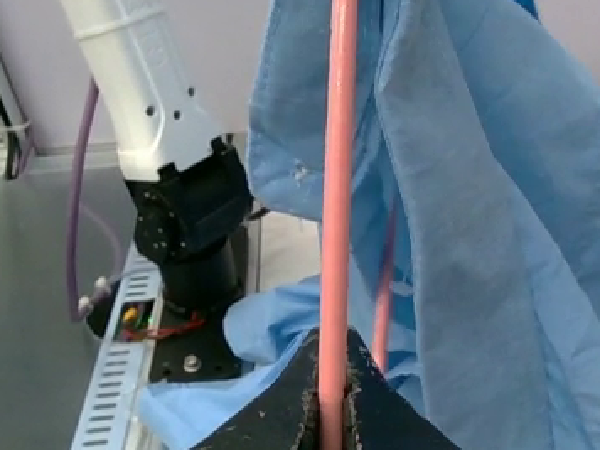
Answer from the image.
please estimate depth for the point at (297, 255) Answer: Close to 63.3 cm.
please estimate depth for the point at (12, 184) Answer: Close to 79.5 cm.
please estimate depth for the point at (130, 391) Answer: Close to 51.5 cm.
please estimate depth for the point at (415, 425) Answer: Close to 9.1 cm.
